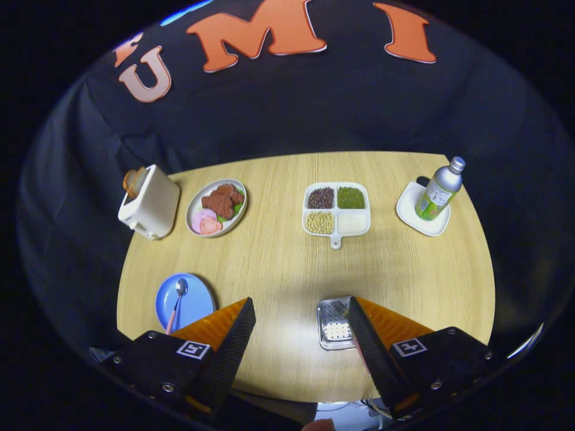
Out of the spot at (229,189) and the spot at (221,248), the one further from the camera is the spot at (229,189).
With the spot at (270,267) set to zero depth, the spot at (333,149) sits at 23.4 centimeters.
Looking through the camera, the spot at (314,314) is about 33.0 centimeters away.
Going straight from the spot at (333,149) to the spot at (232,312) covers 66.3 centimeters.
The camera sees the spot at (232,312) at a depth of 11.9 centimeters.
